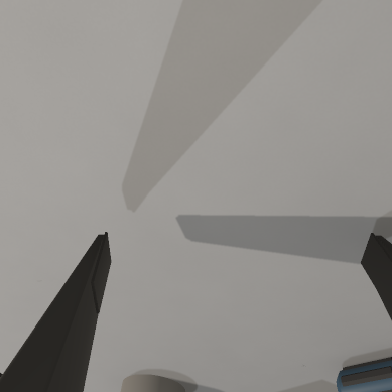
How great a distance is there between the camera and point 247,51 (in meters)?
0.10

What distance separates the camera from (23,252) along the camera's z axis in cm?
17.1

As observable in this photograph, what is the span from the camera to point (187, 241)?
6.16 inches

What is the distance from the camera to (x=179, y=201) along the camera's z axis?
14.1cm

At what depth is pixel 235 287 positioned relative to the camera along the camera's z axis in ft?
0.58

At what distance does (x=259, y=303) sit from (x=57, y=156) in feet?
0.39

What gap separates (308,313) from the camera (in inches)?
7.38

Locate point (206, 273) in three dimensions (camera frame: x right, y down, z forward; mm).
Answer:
(5, 36, 171)

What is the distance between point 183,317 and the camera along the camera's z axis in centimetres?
20.0

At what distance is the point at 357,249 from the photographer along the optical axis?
15.2 cm

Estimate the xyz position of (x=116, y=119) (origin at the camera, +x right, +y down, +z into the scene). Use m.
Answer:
(-0.026, -0.025, 0.118)

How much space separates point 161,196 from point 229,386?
0.601ft

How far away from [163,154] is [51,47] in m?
0.05
